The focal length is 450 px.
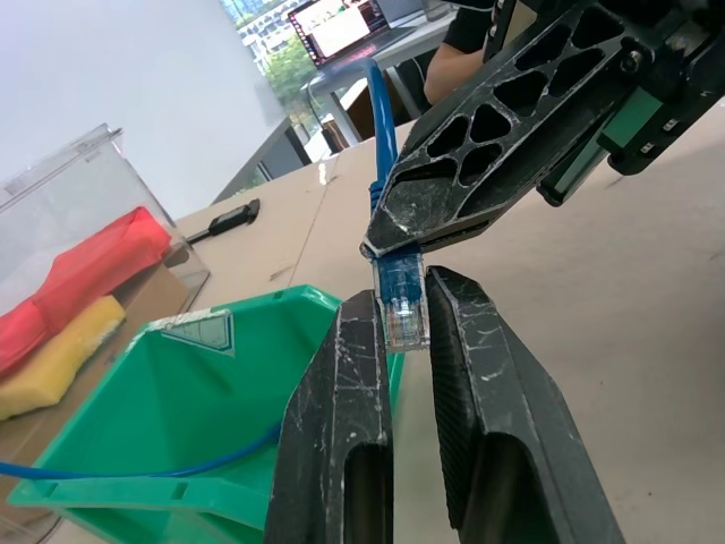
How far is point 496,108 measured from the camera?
9.3 centimetres

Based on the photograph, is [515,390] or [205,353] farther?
[205,353]

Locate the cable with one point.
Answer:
(400,294)

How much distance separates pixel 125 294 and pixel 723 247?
439 mm

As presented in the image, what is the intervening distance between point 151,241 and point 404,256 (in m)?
0.413

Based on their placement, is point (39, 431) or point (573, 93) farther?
point (39, 431)

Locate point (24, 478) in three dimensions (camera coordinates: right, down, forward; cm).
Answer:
(-17.7, 10.7, 23.2)

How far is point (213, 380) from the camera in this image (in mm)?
290

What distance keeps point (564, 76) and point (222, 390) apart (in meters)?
0.264

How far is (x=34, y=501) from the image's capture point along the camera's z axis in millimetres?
219

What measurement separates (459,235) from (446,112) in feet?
0.087

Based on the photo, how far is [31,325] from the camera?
333 millimetres

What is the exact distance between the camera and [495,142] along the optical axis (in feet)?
0.299

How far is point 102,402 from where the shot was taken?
25.8 cm

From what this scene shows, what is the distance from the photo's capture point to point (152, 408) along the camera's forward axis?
27.3 centimetres

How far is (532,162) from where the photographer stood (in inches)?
3.72

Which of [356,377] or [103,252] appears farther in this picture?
[103,252]

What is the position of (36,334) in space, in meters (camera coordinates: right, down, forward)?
(-0.245, 0.046, 0.334)
